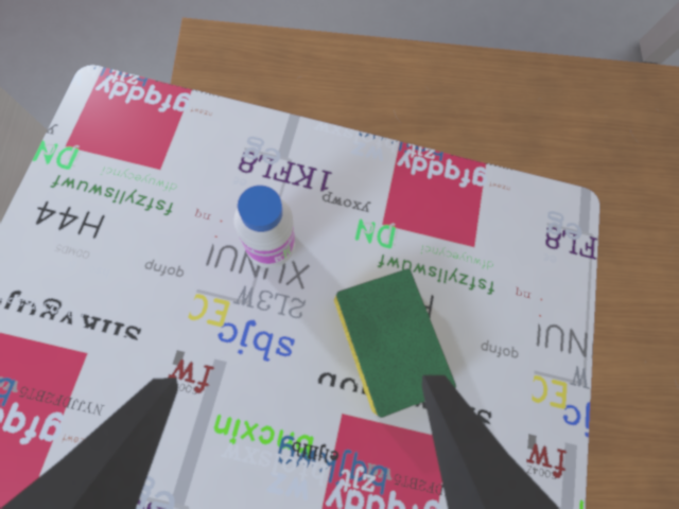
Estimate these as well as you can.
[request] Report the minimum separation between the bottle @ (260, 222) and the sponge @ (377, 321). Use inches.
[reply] about 2 inches
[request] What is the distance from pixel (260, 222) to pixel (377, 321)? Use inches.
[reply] about 5 inches
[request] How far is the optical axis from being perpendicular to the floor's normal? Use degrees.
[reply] about 74°
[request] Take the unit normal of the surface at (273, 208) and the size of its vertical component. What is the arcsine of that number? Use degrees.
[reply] about 90°
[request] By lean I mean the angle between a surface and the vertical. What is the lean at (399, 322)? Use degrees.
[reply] about 90°
